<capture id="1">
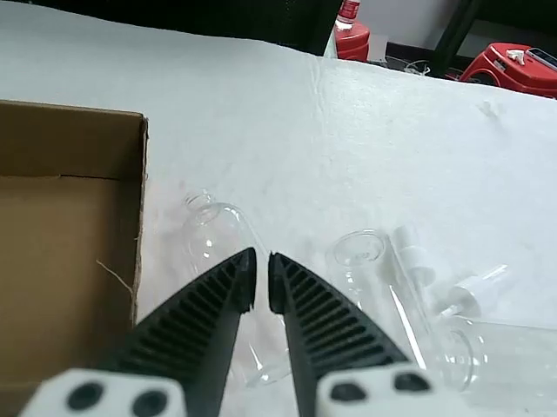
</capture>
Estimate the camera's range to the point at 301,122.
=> 0.344m
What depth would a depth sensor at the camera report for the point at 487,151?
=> 0.370m
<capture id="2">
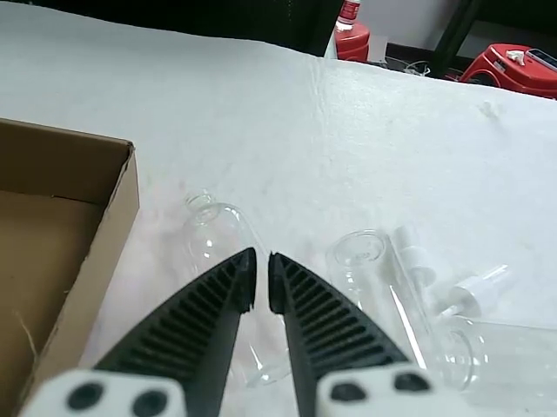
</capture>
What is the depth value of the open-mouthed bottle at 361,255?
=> 0.257m
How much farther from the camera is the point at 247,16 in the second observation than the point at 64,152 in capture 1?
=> 0.275m
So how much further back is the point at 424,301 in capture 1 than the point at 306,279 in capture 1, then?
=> 0.123m
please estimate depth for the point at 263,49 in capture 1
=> 0.417m
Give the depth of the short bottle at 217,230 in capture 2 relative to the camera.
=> 0.248m
